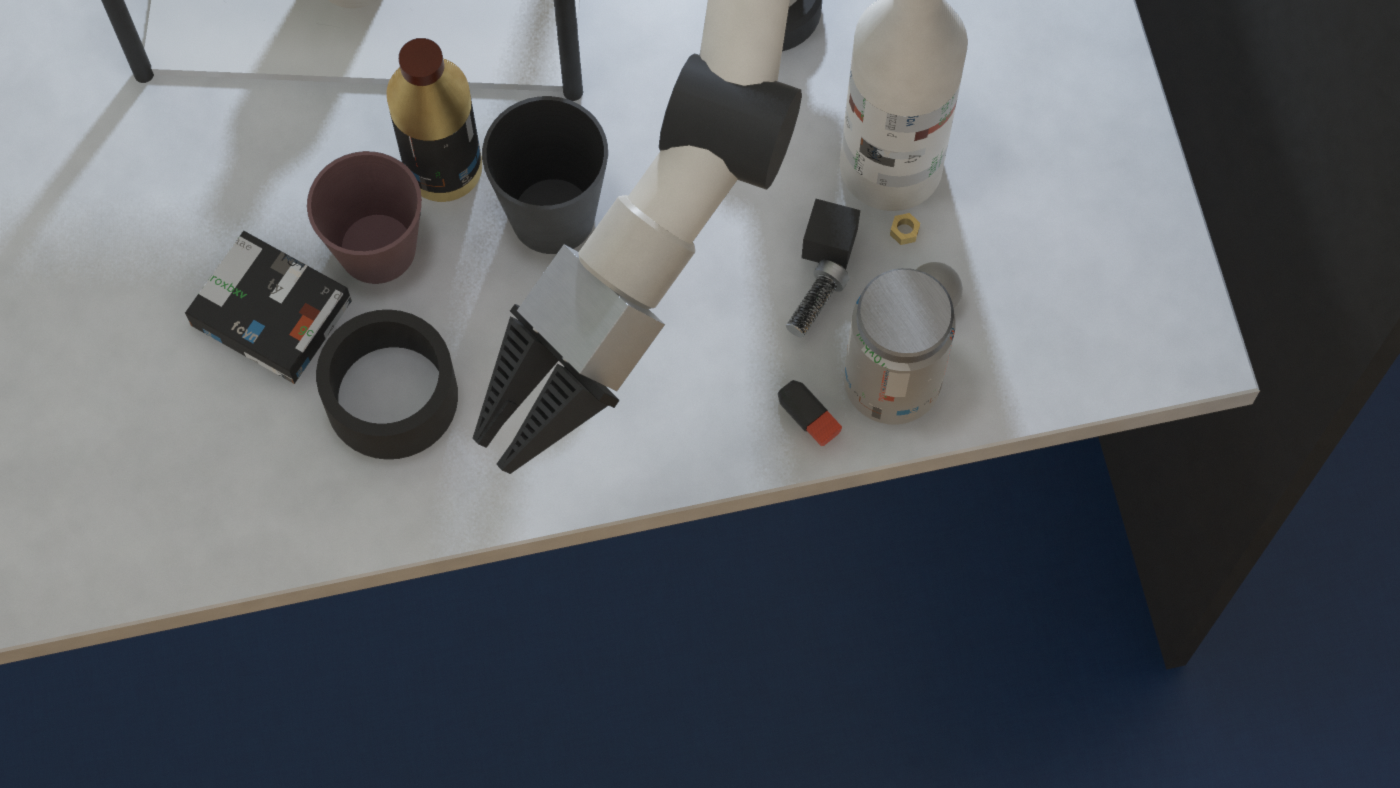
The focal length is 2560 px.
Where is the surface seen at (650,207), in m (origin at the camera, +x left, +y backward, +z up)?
(0.028, -1.455, 0.106)

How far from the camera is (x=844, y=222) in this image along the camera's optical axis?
5.986 ft

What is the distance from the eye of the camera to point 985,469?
8.614 feet

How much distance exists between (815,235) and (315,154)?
376 mm

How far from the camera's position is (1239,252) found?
2027mm

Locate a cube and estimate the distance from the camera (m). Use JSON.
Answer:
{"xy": [830, 233], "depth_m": 1.821}

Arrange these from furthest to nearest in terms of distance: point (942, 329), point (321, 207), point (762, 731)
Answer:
point (762, 731)
point (321, 207)
point (942, 329)

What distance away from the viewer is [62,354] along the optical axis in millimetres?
1824

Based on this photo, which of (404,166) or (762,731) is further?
(762,731)

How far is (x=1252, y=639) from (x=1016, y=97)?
87.1 centimetres

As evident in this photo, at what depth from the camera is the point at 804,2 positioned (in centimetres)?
188.7

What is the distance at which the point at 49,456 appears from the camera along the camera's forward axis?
5.892ft

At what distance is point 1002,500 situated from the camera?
2613 millimetres

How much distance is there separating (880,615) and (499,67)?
2.894 feet

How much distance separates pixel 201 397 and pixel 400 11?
13.09 inches

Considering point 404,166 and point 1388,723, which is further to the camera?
point 1388,723

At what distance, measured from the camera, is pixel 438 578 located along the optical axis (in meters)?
2.583

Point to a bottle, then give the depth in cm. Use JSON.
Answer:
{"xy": [434, 122], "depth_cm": 175.5}

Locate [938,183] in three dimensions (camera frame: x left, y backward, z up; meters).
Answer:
(-0.175, -1.869, 0.154)
